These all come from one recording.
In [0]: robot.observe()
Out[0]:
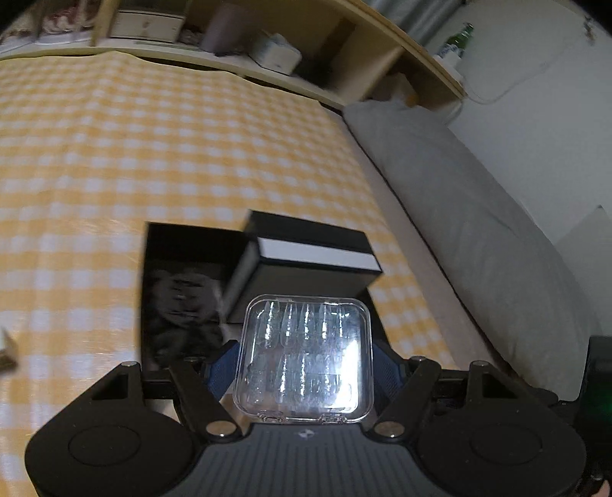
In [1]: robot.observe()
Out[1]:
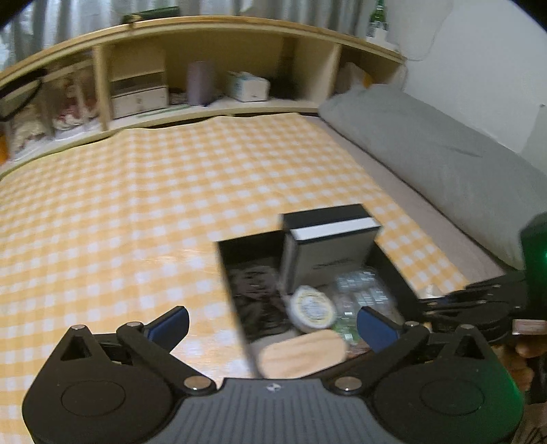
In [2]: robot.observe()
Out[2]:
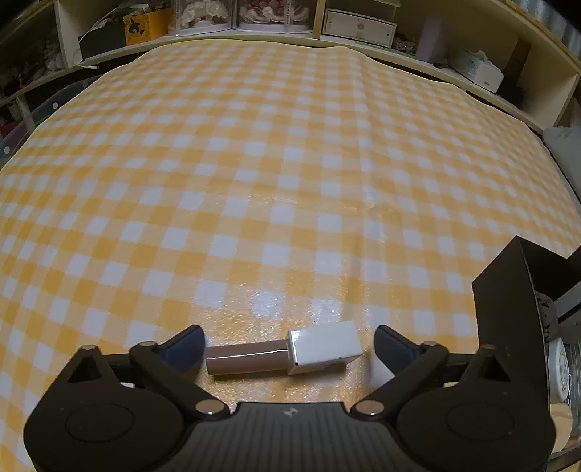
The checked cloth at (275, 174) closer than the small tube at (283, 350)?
nope

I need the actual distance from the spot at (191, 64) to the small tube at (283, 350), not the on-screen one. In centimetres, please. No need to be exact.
47

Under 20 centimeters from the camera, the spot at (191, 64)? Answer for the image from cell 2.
nope

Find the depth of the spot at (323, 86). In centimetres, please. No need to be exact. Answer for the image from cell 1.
74

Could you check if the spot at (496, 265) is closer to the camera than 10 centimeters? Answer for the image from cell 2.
nope

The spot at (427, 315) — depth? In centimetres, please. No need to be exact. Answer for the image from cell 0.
42

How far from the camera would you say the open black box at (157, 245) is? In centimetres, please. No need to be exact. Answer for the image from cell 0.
21

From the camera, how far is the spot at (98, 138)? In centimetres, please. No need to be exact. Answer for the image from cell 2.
24

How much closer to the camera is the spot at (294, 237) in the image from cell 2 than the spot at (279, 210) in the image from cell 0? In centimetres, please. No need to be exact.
16

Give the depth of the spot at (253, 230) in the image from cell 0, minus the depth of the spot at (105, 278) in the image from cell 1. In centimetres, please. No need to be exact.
-10

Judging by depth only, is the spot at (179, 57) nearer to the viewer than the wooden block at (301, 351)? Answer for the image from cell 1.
nope

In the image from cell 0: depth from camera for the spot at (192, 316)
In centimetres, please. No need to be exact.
19

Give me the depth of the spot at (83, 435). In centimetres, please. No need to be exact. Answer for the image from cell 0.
4

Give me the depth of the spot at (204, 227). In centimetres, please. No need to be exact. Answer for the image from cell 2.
20

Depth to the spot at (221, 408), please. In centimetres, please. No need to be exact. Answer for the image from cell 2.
6

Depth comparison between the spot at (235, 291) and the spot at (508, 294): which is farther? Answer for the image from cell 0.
spot at (508, 294)

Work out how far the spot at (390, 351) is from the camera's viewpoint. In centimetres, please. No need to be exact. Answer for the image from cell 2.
12

